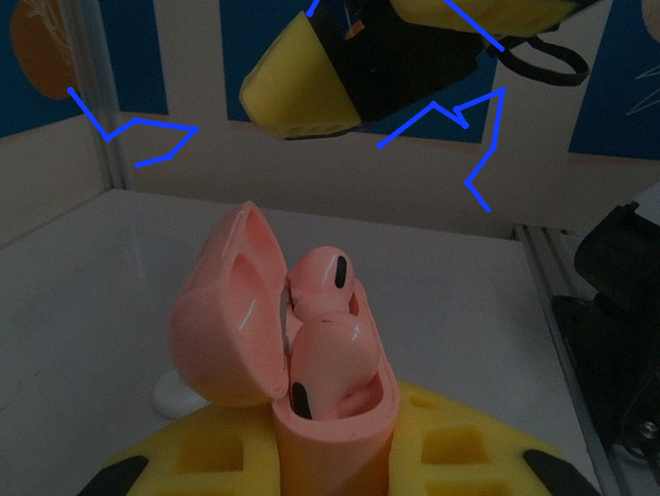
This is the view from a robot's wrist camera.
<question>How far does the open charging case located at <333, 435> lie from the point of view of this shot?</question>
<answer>Around 6.4 centimetres.</answer>
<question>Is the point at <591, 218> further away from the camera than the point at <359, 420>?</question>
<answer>Yes.</answer>
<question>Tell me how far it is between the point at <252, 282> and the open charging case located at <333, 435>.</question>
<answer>Around 3.1 centimetres.</answer>
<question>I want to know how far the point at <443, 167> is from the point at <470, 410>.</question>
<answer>Around 65.2 centimetres.</answer>
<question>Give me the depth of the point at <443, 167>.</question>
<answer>Around 68.8 centimetres.</answer>
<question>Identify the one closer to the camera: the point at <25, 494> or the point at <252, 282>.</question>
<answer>The point at <252, 282>.</answer>
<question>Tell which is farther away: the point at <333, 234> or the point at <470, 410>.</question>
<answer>The point at <333, 234>.</answer>
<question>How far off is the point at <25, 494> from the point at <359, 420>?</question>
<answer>Around 34.7 centimetres.</answer>
